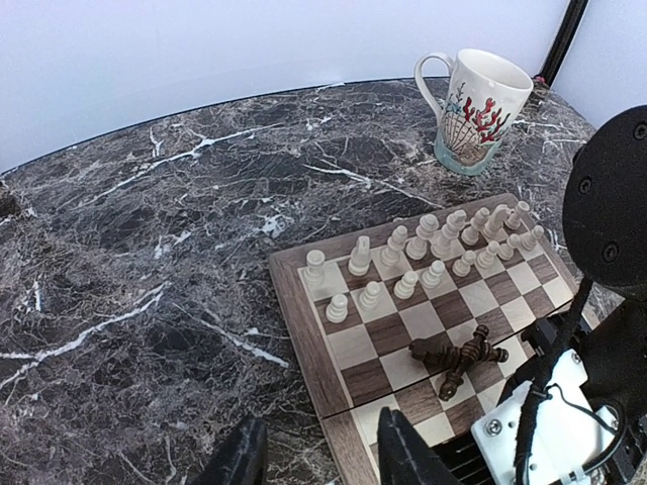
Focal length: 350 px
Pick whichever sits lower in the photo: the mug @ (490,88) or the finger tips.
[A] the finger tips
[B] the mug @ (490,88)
A

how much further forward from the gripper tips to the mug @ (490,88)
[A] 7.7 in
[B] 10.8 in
B

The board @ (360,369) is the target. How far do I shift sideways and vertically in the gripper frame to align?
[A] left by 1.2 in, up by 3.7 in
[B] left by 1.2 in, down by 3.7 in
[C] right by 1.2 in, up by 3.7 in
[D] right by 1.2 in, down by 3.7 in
D

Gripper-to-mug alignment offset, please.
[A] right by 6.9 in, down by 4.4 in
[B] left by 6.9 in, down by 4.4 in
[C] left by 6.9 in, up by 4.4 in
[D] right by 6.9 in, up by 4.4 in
D

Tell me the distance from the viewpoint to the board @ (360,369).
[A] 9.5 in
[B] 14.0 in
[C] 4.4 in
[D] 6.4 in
A

